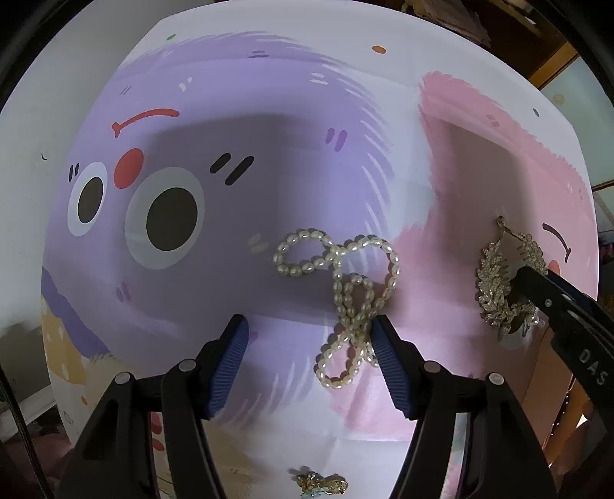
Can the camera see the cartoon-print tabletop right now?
yes

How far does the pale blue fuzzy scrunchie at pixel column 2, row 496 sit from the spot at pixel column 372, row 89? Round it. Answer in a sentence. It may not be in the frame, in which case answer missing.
missing

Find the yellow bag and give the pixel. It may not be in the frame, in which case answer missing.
missing

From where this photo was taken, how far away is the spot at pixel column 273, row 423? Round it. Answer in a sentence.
The estimated depth of the spot at pixel column 273, row 423 from the camera is 12 centimeters.

